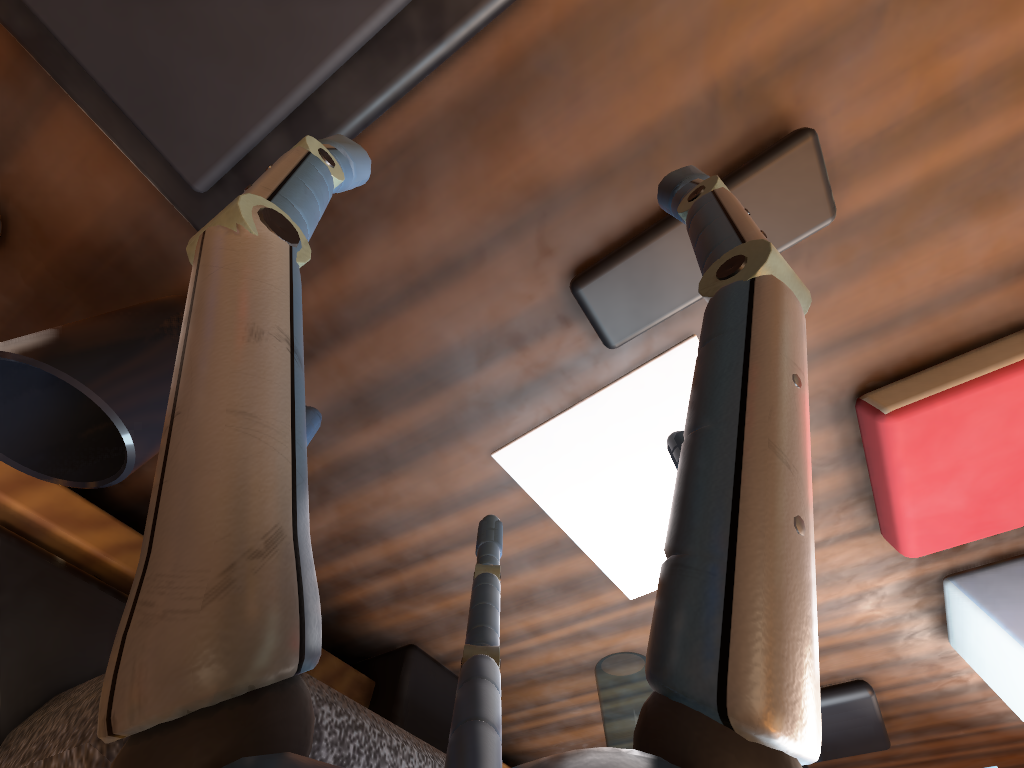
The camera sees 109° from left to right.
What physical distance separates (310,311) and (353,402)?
2.58 inches

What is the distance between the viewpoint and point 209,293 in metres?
0.051

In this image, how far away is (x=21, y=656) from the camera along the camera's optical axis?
20.7 cm

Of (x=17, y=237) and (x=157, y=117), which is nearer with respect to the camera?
(x=157, y=117)

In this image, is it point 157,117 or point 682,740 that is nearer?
point 682,740

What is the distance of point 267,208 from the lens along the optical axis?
0.210 ft

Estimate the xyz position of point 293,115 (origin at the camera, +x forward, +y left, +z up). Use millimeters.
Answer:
(166, 99, 122)

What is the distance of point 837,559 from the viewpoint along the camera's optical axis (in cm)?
32.5

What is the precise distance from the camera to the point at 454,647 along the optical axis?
40.1cm

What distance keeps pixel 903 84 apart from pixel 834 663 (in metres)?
0.542

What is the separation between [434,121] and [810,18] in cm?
17.0

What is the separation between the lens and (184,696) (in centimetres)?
2.9

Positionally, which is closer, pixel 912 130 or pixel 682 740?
pixel 682 740

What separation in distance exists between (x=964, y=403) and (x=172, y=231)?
0.463m

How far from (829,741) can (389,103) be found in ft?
2.622

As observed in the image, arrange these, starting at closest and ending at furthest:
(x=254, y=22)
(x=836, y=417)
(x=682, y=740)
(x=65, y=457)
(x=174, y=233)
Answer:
(x=682, y=740) < (x=254, y=22) < (x=65, y=457) < (x=174, y=233) < (x=836, y=417)

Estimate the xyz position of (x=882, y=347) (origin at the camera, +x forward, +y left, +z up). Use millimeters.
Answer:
(229, -232, 23)

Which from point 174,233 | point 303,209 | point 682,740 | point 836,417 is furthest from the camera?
point 836,417

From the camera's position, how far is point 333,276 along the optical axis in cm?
21.1

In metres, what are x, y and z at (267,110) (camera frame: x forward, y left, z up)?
(0.161, 0.108, 0.120)

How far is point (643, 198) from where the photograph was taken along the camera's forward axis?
0.191 metres

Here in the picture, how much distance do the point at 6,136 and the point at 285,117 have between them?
0.148 metres

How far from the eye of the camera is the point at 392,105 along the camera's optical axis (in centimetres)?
16.9
